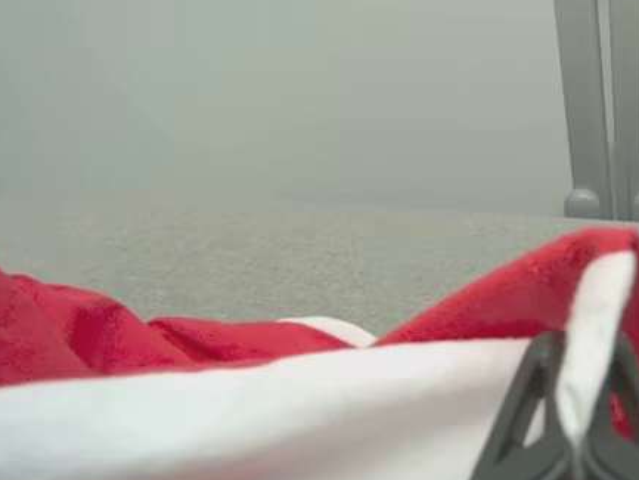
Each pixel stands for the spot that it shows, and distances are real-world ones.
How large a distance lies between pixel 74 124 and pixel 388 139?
0.439m

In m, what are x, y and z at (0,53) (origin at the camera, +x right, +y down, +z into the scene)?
(-0.368, -0.221, 1.041)

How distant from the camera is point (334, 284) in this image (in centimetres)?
38.9

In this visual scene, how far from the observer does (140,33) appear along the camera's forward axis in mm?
902

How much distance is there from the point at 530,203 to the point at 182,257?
0.403m

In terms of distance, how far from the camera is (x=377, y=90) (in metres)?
0.773

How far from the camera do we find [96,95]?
3.252 ft

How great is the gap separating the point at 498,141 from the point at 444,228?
333 millimetres

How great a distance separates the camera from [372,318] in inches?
13.71

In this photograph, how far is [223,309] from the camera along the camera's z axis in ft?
1.289

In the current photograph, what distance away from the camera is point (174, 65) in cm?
90.2

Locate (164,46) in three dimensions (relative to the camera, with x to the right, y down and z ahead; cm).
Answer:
(-15.8, -20.9, 89.3)

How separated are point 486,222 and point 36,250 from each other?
0.936ft

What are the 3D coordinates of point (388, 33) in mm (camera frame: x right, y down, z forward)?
(68, -200, 733)

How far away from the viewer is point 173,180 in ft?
3.281

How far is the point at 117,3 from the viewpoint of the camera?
89.8 cm
